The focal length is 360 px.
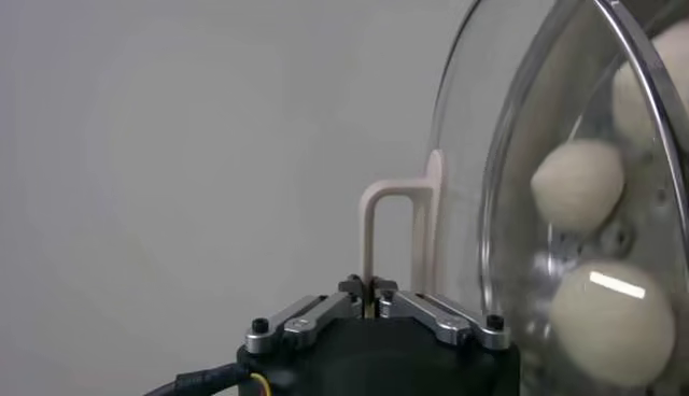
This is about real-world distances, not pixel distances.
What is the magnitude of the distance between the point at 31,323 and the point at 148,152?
1.330ft

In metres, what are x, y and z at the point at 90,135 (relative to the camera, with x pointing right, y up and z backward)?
(-0.432, 0.117, -0.599)

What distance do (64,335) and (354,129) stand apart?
657 millimetres

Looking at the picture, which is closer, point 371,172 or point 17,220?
point 371,172

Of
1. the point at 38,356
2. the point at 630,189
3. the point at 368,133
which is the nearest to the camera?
the point at 630,189

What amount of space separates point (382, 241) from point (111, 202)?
47.7cm

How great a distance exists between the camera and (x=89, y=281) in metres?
0.64

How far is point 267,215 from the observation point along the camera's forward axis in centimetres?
59.9

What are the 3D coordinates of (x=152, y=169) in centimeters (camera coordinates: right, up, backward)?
(-32.8, 5.9, -60.2)

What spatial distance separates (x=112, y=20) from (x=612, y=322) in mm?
740

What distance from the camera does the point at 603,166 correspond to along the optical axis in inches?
10.84

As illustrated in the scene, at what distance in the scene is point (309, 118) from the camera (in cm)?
56.5

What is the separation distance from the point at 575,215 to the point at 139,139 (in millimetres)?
628

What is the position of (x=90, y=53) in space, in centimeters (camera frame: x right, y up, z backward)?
(-41.5, 24.6, -57.5)

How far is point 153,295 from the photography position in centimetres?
63.9

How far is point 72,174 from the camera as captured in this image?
61.4cm

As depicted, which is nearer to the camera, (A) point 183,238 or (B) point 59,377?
(A) point 183,238

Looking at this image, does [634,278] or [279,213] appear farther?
[279,213]

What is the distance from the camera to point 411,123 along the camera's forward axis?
0.56 m

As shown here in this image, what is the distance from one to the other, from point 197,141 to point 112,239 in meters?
0.24

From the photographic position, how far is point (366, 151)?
1.861 ft

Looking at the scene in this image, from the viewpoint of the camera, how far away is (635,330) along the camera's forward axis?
219mm

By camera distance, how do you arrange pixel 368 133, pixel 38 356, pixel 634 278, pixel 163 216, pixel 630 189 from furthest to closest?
1. pixel 38 356
2. pixel 163 216
3. pixel 368 133
4. pixel 630 189
5. pixel 634 278
